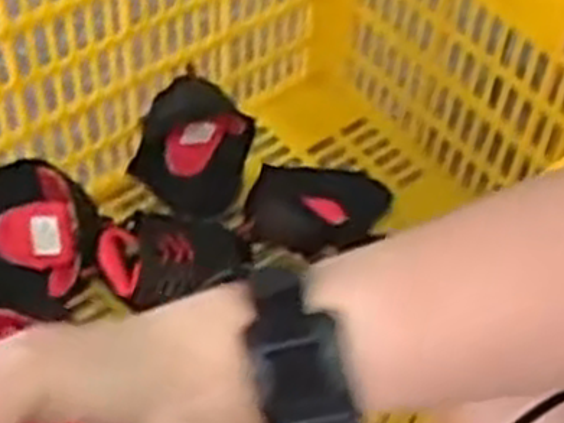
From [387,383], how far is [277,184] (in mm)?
729

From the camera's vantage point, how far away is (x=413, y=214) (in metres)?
1.068

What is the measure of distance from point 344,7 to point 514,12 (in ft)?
0.844

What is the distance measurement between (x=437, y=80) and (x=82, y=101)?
1.179ft

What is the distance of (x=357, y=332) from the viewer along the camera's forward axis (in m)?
0.369

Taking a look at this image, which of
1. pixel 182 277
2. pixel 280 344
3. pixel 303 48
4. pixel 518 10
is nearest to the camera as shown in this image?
pixel 280 344

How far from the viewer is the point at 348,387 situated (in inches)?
14.73

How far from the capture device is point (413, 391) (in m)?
0.376

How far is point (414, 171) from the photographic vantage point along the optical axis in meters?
1.145

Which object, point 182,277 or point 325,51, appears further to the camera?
point 325,51

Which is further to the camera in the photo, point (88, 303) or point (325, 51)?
point (325, 51)

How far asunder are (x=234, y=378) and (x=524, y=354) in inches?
4.05

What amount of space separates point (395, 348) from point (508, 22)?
0.643 m

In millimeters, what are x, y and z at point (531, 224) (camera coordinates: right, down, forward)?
(87, 4, 362)

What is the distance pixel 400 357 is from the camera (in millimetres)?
372

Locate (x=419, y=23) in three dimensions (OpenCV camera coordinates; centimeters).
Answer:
(14.1, -19.3, 108.4)

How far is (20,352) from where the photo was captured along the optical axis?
34.0cm

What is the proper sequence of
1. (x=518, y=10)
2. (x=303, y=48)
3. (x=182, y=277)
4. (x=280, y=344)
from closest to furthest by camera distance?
1. (x=280, y=344)
2. (x=518, y=10)
3. (x=182, y=277)
4. (x=303, y=48)

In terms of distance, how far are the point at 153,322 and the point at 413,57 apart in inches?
31.31

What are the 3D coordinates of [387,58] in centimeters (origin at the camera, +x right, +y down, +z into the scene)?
(11.7, -17.0, 117.0)

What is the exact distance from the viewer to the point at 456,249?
1.202 ft

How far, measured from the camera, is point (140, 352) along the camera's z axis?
36.4 cm
